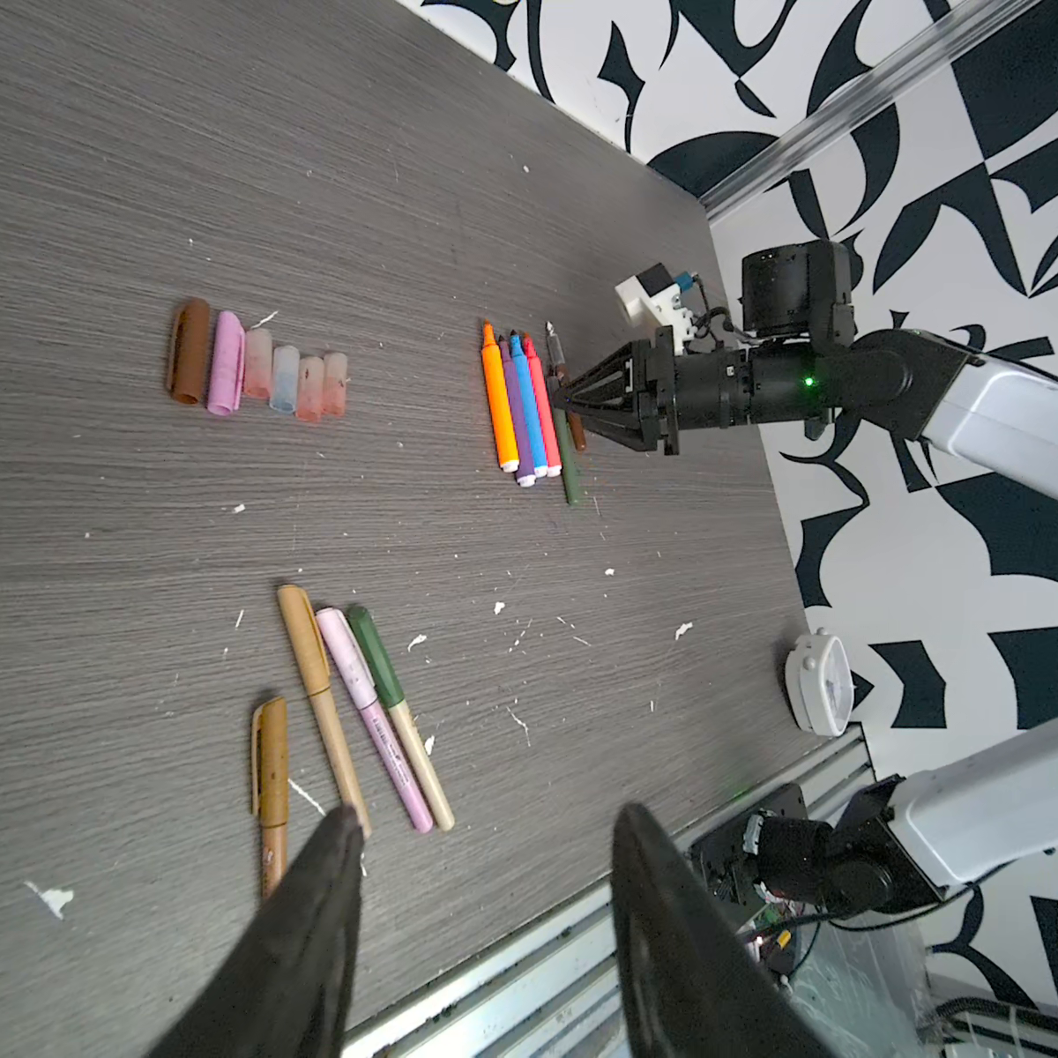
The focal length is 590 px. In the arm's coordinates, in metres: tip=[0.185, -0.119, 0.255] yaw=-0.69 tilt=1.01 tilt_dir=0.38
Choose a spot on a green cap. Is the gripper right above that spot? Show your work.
Green cap: pixel (359, 614)
Spot straight below the gripper: (152, 786)
Error right in the image ~ 0.096 m
Error up in the image ~ 0.085 m
Image right, in the arm's axes = (cos(yaw), sin(yaw)) = (cos(-0.69), sin(-0.69)) = (0.771, -0.637)
Image up, in the arm's axes = (-sin(yaw), cos(yaw)) = (0.637, 0.771)
Move = error right * image right + error up * image up = 0.096 * (0.771, -0.637) + 0.085 * (0.637, 0.771) = (0.128, 0.004) m
Target = tip + move = (0.185, -0.119) + (0.128, 0.004) = (0.313, -0.115) m
Distance to move = sqrt(0.128**2 + 0.004**2) = 0.128 m
Lined up (within 0.02 m)? 0.128 >= 0.02, so no
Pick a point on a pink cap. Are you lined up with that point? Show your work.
Pink cap: pixel (229, 332)
Spot straight below the gripper: (152, 786)
Error right in the image ~ -0.003 m
Error up in the image ~ 0.227 m
Image right, in the arm's axes = (cos(yaw), sin(yaw)) = (cos(-0.69), sin(-0.69)) = (0.771, -0.637)
Image up, in the arm's axes = (-sin(yaw), cos(yaw)) = (0.637, 0.771)
Move = error right * image right + error up * image up = -0.003 * (0.771, -0.637) + 0.227 * (0.637, 0.771) = (0.142, 0.177) m
Target = tip + move = (0.185, -0.119) + (0.142, 0.177) = (0.327, 0.058) m
Distance to move = sqrt(0.142**2 + 0.177**2) = 0.227 m
Lined up (within 0.02 m)? 0.227 >= 0.02, so no
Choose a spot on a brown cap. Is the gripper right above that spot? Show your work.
Brown cap: pixel (189, 380)
Spot straight below the gripper: (152, 786)
Error right in the image ~ -0.018 m (measured in the arm's xy plane; from this camera angle, the point appears right of the landing spot)
Error up in the image ~ 0.194 m
Image right, in the arm's axes = (cos(yaw), sin(yaw)) = (cos(-0.69), sin(-0.69)) = (0.771, -0.637)
Image up, in the arm's axes = (-sin(yaw), cos(yaw)) = (0.637, 0.771)
Move = error right * image right + error up * image up = -0.018 * (0.771, -0.637) + 0.194 * (0.637, 0.771) = (0.110, 0.161) m
Target = tip + move = (0.185, -0.119) + (0.110, 0.161) = (0.295, 0.042) m
Distance to move = sqrt(0.110**2 + 0.161**2) = 0.195 m
Lined up (within 0.02 m)? 0.195 >= 0.02, so no
